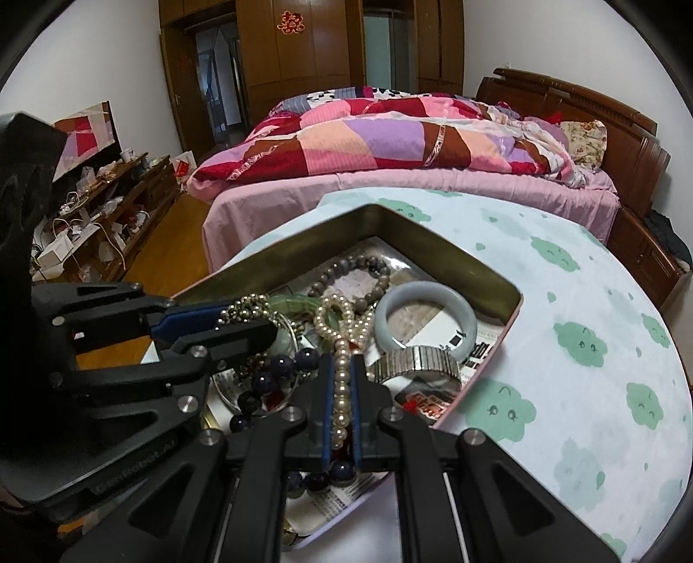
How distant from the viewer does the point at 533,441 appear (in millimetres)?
115

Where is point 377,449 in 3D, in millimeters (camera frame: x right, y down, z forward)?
(12, 45, 68)

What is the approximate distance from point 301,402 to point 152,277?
1.479 metres

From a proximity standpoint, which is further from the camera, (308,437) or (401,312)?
(401,312)

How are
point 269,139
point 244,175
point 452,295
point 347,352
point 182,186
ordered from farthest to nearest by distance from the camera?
point 182,186, point 269,139, point 244,175, point 452,295, point 347,352

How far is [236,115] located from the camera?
352.4 cm

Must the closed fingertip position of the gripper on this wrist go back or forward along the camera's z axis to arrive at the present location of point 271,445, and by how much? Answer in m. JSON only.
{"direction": "back", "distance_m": 0.065}

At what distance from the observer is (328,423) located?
0.253 feet

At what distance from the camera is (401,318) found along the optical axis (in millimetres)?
188

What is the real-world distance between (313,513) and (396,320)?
137 mm

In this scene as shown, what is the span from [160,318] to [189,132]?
3.591 m

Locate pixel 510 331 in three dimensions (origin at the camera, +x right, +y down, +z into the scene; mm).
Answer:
(133, 28, 174)

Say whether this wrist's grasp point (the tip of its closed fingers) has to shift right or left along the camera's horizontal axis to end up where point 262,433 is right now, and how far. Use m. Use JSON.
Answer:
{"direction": "left", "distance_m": 0.023}

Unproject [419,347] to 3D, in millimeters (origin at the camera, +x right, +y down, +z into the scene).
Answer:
(43, 28, 136)

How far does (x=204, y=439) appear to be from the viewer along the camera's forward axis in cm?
6.2

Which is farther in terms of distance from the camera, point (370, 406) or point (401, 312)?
point (401, 312)

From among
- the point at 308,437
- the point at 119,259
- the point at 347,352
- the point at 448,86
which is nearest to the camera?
the point at 308,437

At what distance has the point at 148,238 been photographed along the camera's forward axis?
4.770 feet

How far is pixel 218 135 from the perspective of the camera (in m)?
3.266

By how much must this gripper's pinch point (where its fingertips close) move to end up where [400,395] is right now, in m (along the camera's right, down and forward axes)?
(0.036, 0.023, 0.019)

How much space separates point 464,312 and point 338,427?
12.1cm

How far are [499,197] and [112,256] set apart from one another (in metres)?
1.867

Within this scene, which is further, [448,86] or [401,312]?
[448,86]

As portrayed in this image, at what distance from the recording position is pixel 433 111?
0.881 m

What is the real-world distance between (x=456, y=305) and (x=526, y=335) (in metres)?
0.067

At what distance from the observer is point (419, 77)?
2.179m

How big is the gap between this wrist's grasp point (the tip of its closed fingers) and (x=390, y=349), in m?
0.042
